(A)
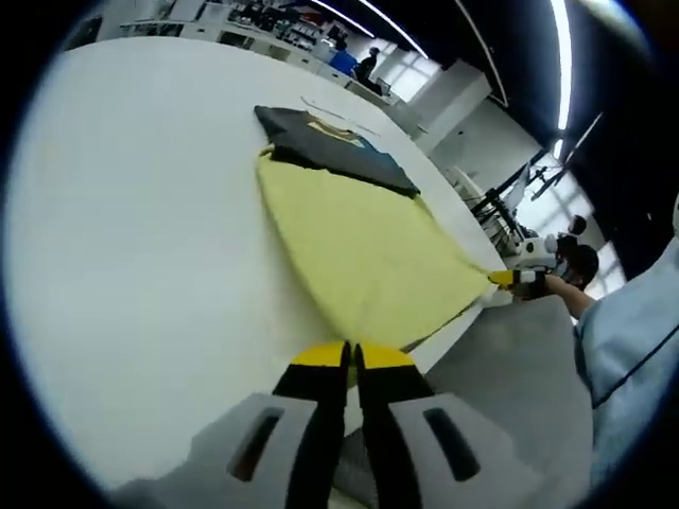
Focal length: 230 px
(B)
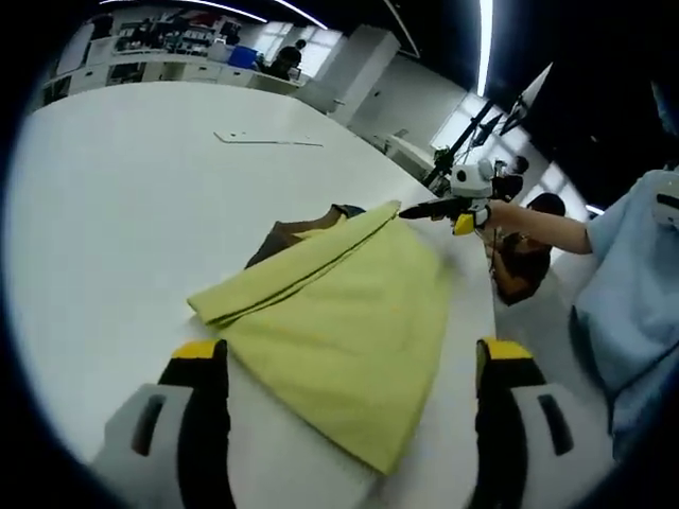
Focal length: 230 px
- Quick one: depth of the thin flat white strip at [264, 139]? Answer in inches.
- Depth: 15.0 in.
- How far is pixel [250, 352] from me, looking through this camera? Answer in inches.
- It's roughly 5.0 in from the lens.
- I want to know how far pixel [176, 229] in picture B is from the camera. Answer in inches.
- Approximately 6.3 in.
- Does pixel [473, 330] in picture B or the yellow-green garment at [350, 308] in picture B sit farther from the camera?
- I'd go with pixel [473, 330] in picture B.
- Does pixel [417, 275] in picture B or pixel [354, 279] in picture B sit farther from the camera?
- Pixel [417, 275] in picture B is further away.
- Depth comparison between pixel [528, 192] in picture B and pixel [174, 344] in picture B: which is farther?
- Pixel [528, 192] in picture B is deeper.
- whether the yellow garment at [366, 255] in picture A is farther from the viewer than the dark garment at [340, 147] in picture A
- No.
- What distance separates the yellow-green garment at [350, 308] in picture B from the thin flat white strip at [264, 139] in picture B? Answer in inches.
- ~14.4 in
